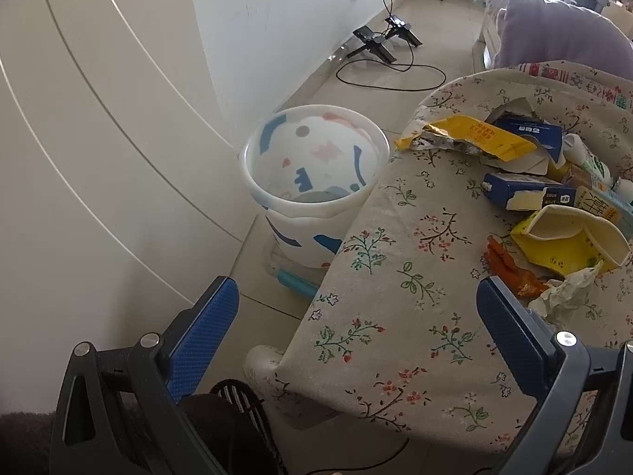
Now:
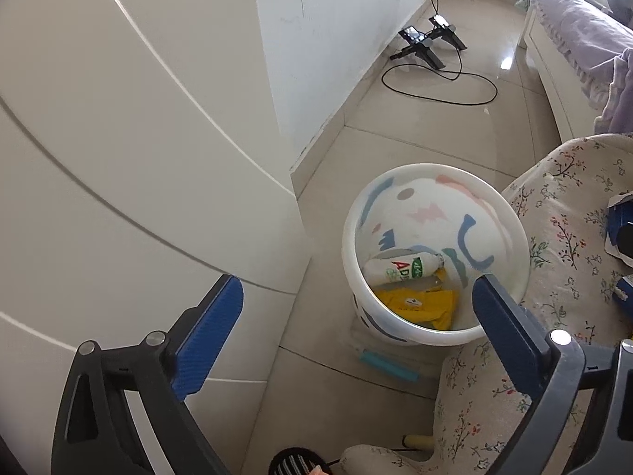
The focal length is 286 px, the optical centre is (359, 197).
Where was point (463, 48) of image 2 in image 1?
[419, 44]
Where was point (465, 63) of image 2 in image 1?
[417, 57]
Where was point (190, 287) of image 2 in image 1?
[141, 179]
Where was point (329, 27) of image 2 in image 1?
[274, 27]
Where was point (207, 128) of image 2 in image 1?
[161, 80]
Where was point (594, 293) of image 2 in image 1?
[457, 187]
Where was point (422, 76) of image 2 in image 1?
[375, 70]
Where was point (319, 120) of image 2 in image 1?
[270, 104]
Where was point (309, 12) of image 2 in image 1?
[254, 16]
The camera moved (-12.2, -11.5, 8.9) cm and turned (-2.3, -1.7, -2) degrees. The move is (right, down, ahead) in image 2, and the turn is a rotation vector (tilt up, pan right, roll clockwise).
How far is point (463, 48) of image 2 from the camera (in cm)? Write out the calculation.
In image 1: (419, 44)
Lens distortion: too large to triangulate
Depth ≈ 116.6 cm
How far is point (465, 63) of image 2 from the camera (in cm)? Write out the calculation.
In image 1: (417, 57)
Lens distortion: too large to triangulate
Depth ≈ 110.1 cm
